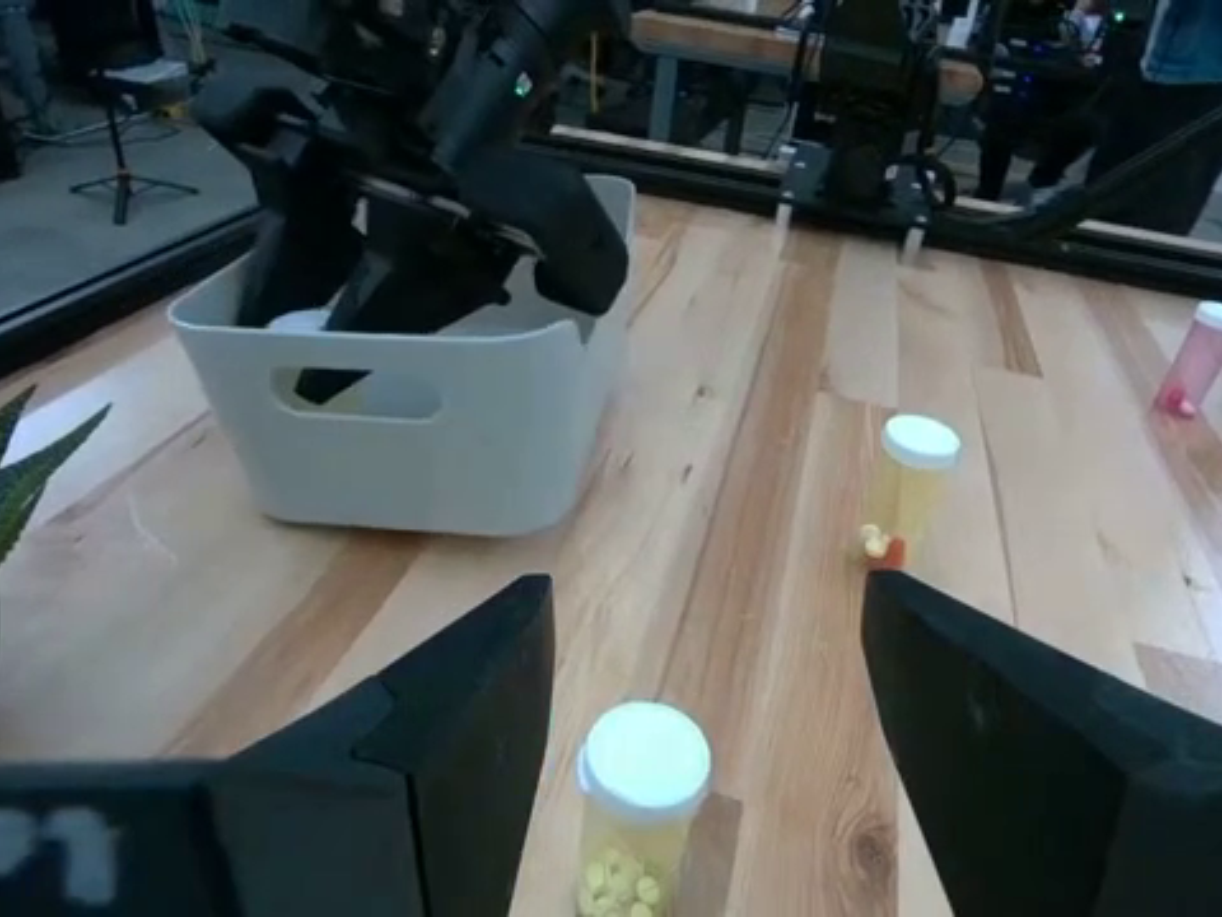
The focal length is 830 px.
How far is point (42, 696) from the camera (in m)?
0.24
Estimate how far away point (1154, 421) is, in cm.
47.4
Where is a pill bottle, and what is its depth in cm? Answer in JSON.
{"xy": [645, 752], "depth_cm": 18.3}
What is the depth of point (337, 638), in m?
0.28
